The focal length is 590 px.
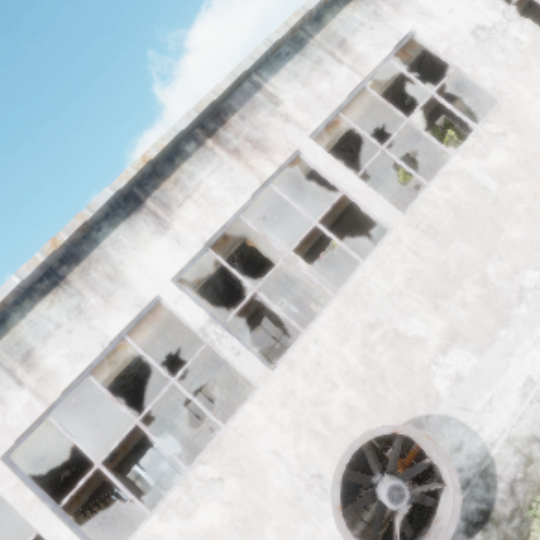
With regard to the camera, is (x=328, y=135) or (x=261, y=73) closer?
(x=261, y=73)

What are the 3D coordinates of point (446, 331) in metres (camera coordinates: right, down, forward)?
(3.50, 1.17, 11.49)

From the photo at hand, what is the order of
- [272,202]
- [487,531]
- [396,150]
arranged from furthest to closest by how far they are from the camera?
[396,150] > [272,202] > [487,531]

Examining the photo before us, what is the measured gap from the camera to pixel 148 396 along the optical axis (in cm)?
2932

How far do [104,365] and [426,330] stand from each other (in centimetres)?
741

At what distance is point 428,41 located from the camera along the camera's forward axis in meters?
12.9

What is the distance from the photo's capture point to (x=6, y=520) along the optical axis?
25.4 m

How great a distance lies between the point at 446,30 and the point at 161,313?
943 centimetres

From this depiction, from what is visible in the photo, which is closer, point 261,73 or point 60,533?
point 60,533

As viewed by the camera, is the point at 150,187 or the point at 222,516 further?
the point at 150,187

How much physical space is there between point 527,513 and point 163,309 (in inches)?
345

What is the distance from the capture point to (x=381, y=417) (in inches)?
441

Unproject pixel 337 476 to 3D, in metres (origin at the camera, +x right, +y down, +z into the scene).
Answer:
(1.19, 3.41, 10.34)

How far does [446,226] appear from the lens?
11928mm

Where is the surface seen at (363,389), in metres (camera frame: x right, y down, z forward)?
(1.80, 2.18, 11.30)

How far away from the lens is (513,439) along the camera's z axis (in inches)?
436

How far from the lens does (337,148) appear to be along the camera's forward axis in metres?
24.9

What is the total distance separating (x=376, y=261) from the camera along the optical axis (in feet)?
38.7

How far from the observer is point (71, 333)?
456 inches

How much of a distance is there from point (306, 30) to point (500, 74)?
4.55m

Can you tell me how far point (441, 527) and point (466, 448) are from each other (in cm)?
147

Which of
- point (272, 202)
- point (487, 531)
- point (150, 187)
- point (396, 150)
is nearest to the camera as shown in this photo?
point (487, 531)

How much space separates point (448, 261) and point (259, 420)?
4786 millimetres
